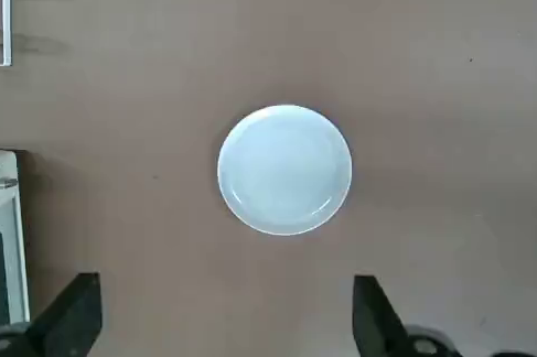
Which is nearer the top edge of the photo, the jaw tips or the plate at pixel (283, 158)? The plate at pixel (283, 158) is closer to the top edge than the jaw tips.
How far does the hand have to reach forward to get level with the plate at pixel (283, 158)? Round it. Around 44 cm to go.
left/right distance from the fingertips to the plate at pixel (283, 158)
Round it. For the plate at pixel (283, 158): 4 cm to the right.
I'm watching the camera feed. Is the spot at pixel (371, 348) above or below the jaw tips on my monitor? The spot at pixel (371, 348) appears below the jaw tips in the picture.
